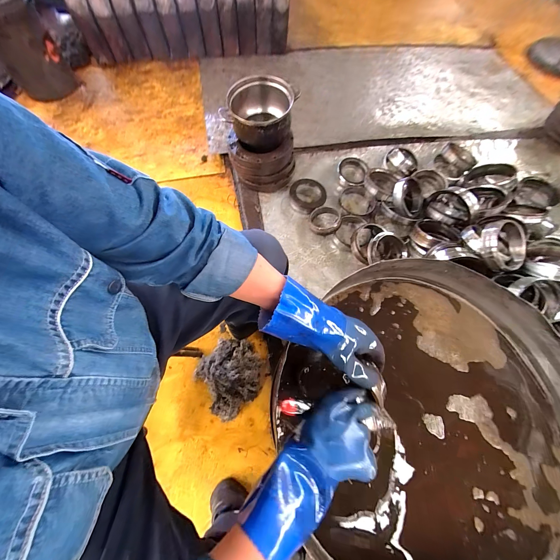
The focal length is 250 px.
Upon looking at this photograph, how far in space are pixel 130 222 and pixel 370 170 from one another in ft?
3.117

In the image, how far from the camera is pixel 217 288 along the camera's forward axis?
0.345 metres

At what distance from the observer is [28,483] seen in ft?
0.526

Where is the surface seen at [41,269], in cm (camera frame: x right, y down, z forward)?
(-17.7, -0.8, 18.2)

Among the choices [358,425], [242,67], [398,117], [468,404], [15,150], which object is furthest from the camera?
[242,67]

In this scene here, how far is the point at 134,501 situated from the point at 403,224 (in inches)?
39.10

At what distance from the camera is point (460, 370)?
496 millimetres

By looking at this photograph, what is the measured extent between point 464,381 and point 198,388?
67.1 centimetres

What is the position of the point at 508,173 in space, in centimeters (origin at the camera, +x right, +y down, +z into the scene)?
(83.9, -39.1, 90.5)

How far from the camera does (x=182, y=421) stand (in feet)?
2.295

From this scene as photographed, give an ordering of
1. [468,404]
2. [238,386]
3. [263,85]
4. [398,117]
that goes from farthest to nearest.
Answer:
[398,117]
[263,85]
[238,386]
[468,404]

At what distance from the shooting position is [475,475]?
0.430 m

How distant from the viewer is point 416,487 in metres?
0.418

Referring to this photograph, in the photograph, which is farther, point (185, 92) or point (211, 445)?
point (185, 92)

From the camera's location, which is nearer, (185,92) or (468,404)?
(468,404)

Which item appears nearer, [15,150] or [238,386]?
[15,150]

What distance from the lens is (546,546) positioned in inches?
15.63

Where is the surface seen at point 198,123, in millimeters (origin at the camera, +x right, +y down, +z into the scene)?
(-381, -734, 1155)

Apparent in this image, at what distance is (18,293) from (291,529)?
33.7 cm

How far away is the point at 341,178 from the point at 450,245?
476 mm

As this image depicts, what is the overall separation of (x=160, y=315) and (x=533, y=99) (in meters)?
1.715

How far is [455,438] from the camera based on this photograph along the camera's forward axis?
0.450m

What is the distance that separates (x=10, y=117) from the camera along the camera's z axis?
0.166 metres
